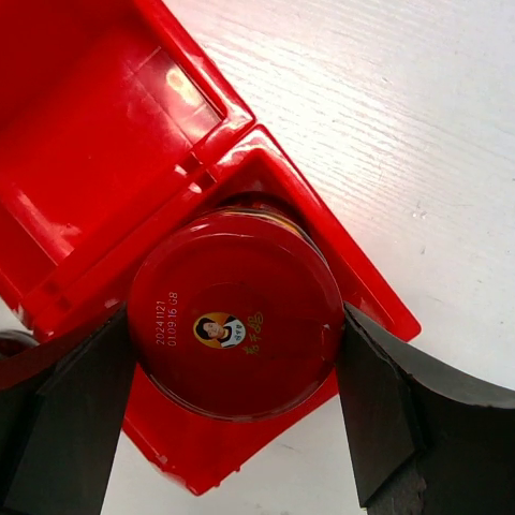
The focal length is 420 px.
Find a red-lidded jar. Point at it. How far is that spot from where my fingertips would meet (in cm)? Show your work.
Where the fingertips would meet: at (236, 310), depth ≈ 14.9 cm
Red-lidded jar: at (236, 315), depth ≈ 12.3 cm
Forward = object depth − fingertip depth = 12.3 − 14.9 = -2.6 cm
Right of the fingertips ≈ 0.1 cm
Down from the fingertips ≈ -0.1 cm
Total distance = √(forward² + right² + down²) = √((-2.6)² + 0.1² + (-0.1)²) = 2.6 cm
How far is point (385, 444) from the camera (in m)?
0.09
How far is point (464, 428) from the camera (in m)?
0.06
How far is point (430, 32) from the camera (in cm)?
24.2
